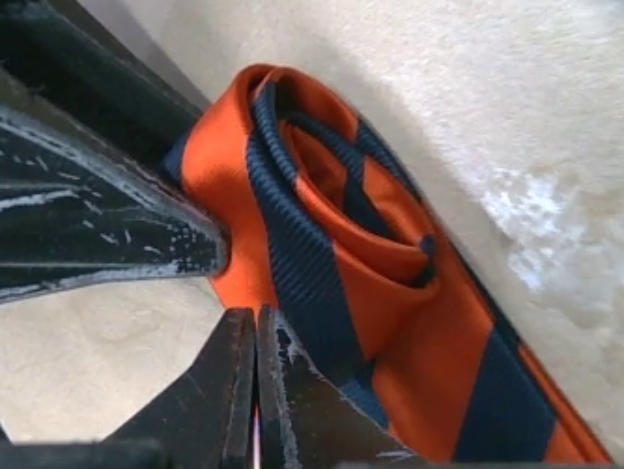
Question: fingers to the orange-red navy-striped fabric necktie how far
[cm] Round it. Digits only.
Answer: 2

